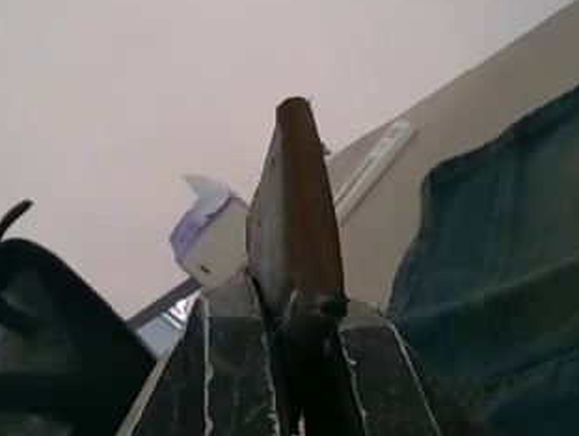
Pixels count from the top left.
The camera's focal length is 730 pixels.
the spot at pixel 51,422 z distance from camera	1070 millimetres
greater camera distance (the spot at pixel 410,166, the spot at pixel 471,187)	the spot at pixel 410,166
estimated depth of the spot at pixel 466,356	381 millimetres
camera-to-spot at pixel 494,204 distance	466 millimetres
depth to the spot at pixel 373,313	83 millimetres
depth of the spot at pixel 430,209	529 millimetres
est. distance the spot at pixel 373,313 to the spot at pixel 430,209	455 millimetres
